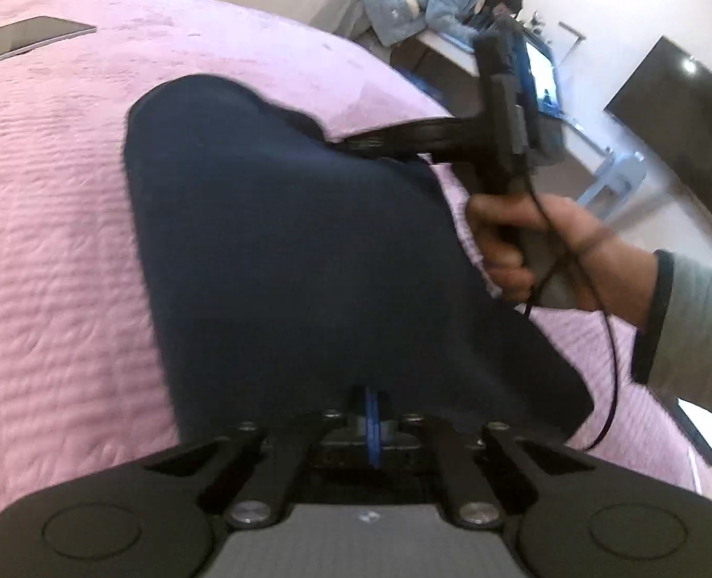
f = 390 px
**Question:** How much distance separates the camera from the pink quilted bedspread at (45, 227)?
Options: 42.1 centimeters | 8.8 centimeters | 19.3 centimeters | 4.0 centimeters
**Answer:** 19.3 centimeters

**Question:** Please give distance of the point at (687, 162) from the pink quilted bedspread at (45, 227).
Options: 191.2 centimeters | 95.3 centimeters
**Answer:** 191.2 centimeters

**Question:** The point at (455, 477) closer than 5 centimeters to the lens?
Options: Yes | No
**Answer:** No

